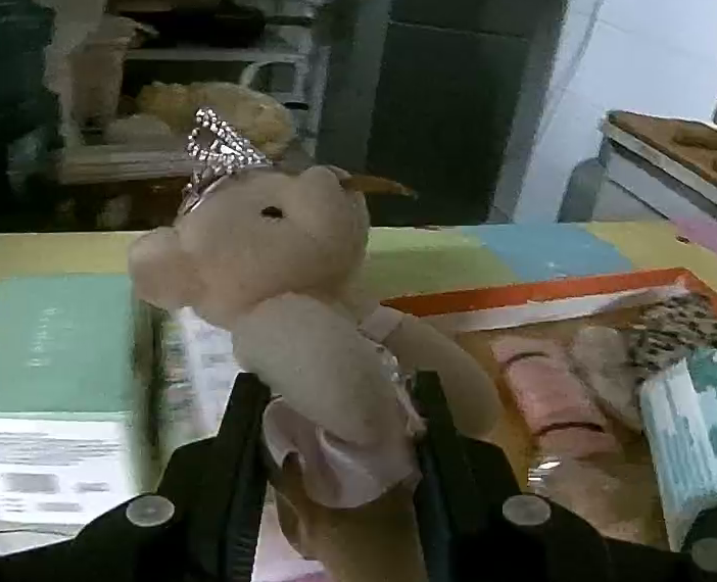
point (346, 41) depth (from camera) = 81.0 inches
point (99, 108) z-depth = 51.1 inches
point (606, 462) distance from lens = 11.1 inches
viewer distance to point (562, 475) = 9.0 inches
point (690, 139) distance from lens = 46.7 inches
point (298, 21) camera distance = 75.8 inches
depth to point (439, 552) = 3.2 inches
